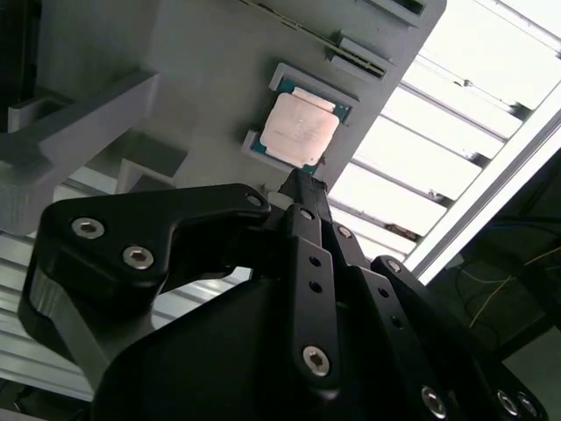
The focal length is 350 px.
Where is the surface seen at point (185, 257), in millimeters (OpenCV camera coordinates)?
(-26, 14, 98)

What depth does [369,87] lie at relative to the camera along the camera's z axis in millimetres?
224

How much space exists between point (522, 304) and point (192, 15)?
5.618 feet

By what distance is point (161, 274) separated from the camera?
0.071m

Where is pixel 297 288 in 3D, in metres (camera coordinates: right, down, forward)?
(0.004, 0.018, 0.079)

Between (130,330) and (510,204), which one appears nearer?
(130,330)

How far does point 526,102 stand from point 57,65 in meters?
0.314

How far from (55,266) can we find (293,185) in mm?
101

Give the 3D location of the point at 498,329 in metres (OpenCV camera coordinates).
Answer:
(0.977, 0.538, 1.529)

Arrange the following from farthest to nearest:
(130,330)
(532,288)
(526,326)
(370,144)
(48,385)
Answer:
1. (526,326)
2. (532,288)
3. (48,385)
4. (370,144)
5. (130,330)

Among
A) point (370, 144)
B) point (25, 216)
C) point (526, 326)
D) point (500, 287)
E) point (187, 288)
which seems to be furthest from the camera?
point (526, 326)

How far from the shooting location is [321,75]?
0.221 metres

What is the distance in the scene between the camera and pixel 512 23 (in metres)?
0.208

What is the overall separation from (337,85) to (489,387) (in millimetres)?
189

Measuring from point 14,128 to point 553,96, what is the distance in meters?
0.345

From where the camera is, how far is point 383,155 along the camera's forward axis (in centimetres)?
25.6

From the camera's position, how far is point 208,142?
0.817 feet

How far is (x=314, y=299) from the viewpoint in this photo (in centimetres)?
7.8

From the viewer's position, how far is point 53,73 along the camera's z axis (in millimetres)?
229

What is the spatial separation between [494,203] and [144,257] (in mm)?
281

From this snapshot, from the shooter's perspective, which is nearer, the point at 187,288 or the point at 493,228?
the point at 187,288

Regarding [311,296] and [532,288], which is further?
[532,288]

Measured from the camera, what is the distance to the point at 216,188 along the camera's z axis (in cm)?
10.9
